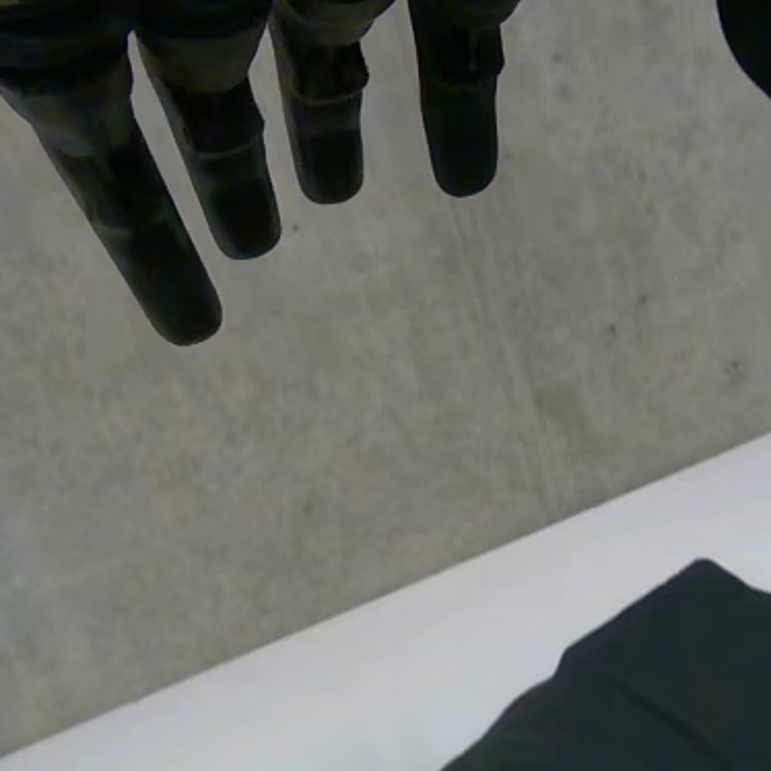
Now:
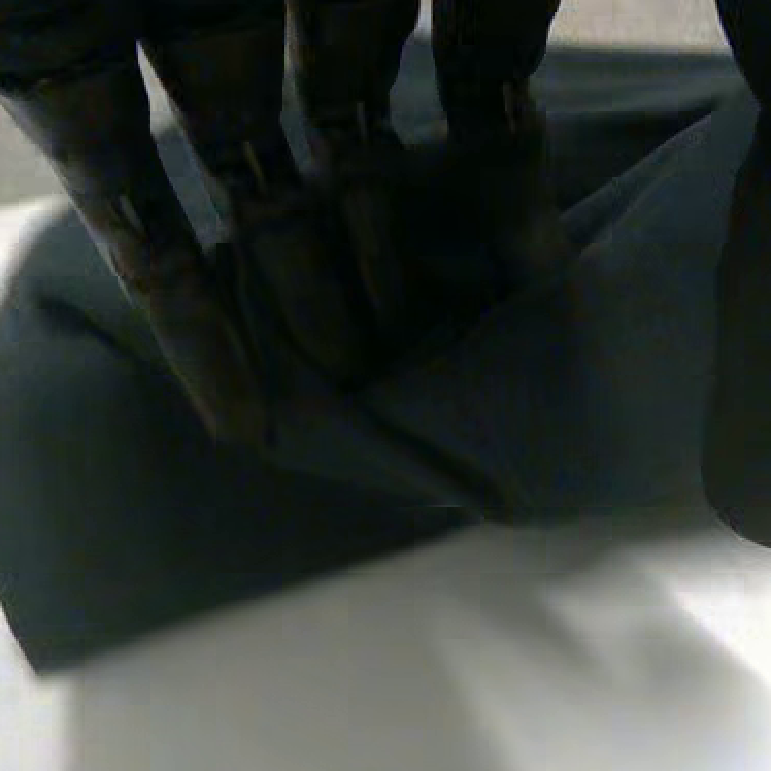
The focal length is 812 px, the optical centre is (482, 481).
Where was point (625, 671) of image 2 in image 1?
out of view
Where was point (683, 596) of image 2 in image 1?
out of view
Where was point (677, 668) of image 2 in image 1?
out of view
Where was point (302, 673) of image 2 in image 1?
out of view
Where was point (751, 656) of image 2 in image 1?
out of view
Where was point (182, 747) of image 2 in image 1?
out of view
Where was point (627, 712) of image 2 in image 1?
out of view
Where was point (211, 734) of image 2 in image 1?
out of view
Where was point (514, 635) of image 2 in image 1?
out of view
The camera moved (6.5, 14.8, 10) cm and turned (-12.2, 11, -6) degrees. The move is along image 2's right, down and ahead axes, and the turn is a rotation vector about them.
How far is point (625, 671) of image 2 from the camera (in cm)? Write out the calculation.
Match in image 1: out of view, so can't triangulate
Estimated depth ≈ 26.6 cm
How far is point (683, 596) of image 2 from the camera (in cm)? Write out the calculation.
Match in image 1: out of view, so can't triangulate
Estimated depth ≈ 28.8 cm
